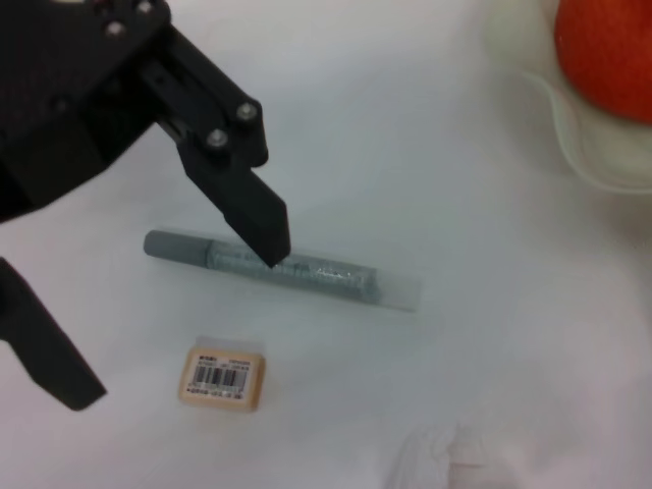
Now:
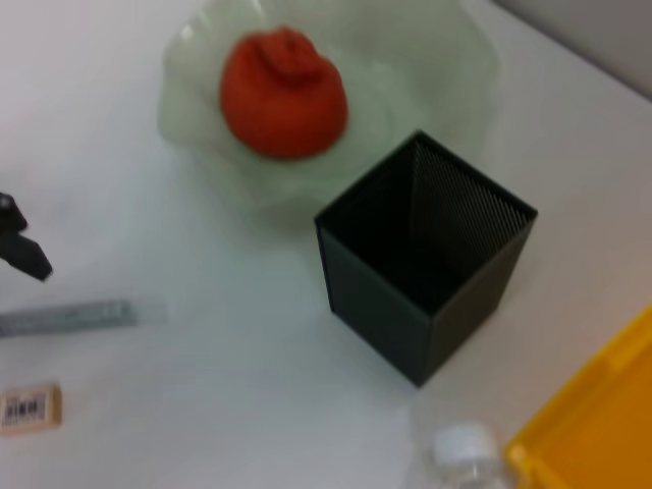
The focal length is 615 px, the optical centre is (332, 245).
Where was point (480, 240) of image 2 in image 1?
out of view
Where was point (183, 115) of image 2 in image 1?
[516, 27]
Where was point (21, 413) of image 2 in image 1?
[215, 381]
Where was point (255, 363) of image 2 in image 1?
[536, 416]
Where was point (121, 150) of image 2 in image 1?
[396, 60]
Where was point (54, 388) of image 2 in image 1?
[260, 361]
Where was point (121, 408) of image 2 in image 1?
[338, 414]
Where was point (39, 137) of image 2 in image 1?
[297, 20]
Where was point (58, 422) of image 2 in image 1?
[255, 405]
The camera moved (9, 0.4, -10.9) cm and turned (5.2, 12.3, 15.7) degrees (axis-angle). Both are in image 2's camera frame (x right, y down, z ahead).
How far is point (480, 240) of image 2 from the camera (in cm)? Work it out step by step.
In image 1: out of view, so can't triangulate
Depth ≈ 31.9 cm
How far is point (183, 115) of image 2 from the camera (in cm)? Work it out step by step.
In image 1: (516, 27)
Lens distortion: small
Corrected for the turn = (516, 27) rotated by (-5.2, -12.3, -15.7) degrees = (323, 71)
Disparity in x = 323 - 183 = 140 px
Pixels from centre = 323 - 332 = -9 px
Depth = (focal length · move right - pixels from centre · move ahead) / disparity = (615 · 9 - (-9) · (-10.9)) / 140 = (5535 - 98.1) / 140 = 5436.9 / 140 = 38.8 cm
